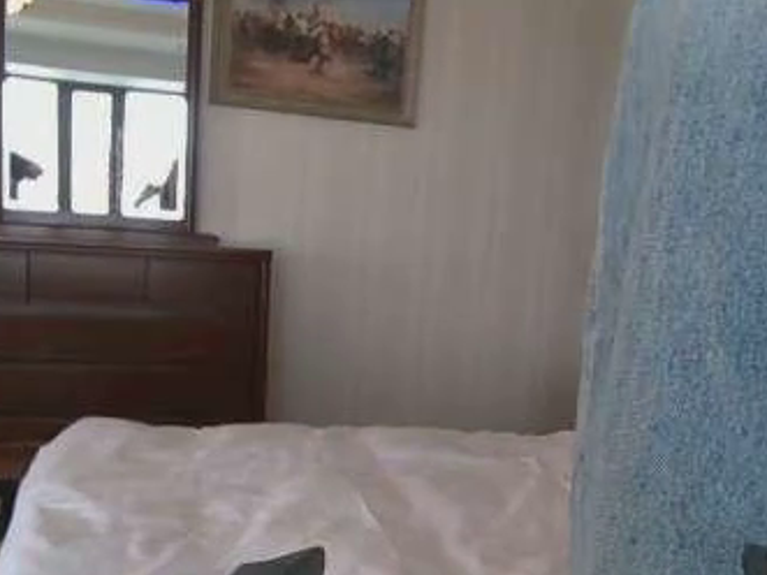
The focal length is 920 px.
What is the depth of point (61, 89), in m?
3.225
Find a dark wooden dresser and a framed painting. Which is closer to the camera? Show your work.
Dark wooden dresser: at (24, 330), depth ≈ 291.7 cm
Framed painting: at (316, 35), depth ≈ 345.7 cm
Compare the depths: 291.7 < 345.7
Answer: dark wooden dresser
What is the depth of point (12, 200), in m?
3.225
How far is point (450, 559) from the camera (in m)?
1.156
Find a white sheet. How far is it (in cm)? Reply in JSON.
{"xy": [441, 527], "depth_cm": 127.4}
